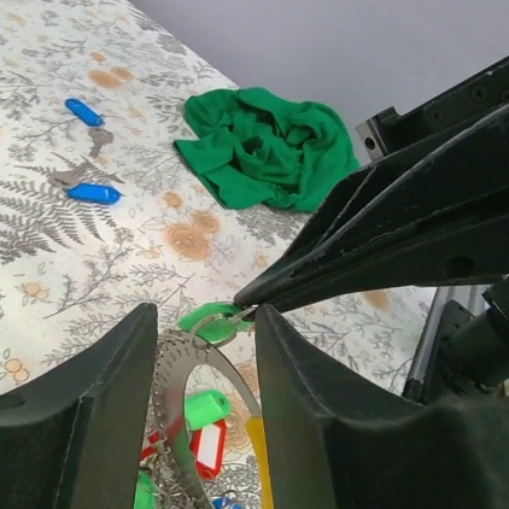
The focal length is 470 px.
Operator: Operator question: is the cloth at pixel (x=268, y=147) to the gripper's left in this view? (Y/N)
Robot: N
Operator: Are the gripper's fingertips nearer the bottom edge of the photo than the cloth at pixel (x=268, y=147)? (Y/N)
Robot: Y.
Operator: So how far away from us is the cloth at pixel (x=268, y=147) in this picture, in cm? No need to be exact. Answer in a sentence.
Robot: Its depth is about 53 cm.
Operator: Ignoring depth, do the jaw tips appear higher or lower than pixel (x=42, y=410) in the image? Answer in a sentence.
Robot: In the image, the jaw tips appear higher than pixel (x=42, y=410).
